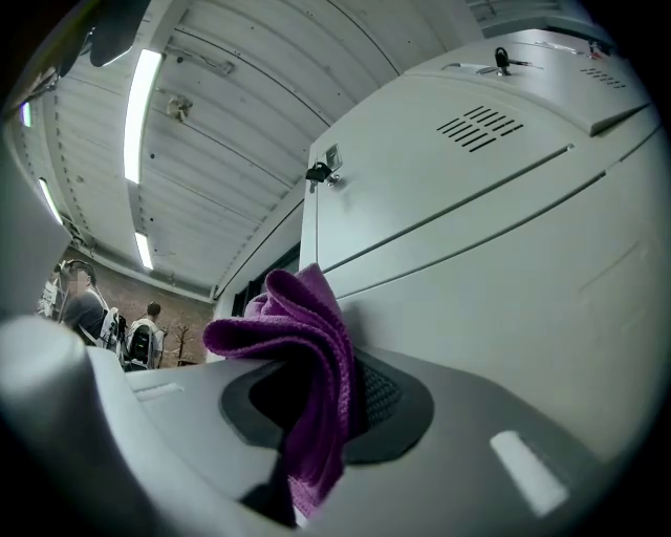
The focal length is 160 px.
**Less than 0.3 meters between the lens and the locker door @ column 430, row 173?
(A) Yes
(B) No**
A

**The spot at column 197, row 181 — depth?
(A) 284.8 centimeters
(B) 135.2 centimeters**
B

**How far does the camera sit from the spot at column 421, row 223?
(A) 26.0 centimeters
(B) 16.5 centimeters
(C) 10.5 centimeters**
C

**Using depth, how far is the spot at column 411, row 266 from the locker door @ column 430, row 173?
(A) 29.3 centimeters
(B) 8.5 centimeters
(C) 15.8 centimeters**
B

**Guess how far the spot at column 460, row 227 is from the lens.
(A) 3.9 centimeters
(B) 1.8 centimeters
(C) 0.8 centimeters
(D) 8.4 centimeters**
D

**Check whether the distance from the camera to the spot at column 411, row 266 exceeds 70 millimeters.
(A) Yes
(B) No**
A

